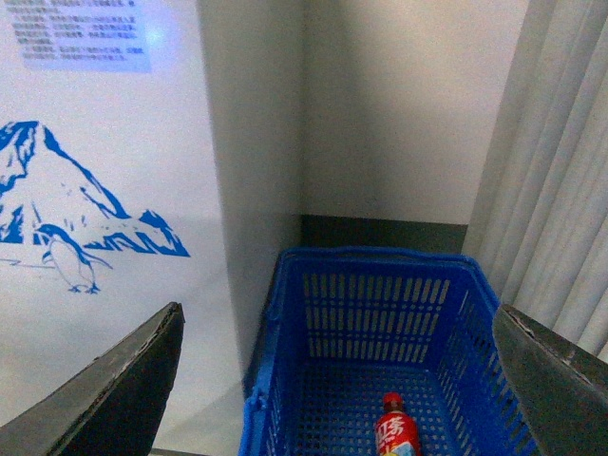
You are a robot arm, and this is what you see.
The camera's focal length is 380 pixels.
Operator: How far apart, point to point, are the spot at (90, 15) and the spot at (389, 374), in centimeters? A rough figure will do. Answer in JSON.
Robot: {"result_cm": 71}
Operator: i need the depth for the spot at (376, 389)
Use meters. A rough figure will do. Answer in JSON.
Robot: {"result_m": 0.71}
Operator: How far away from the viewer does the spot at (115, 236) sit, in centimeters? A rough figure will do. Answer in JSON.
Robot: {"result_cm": 32}
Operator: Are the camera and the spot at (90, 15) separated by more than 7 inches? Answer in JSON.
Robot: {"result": true}
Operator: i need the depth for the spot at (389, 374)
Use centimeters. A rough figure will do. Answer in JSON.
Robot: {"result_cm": 73}
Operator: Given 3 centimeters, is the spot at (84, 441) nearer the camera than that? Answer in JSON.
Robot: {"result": false}
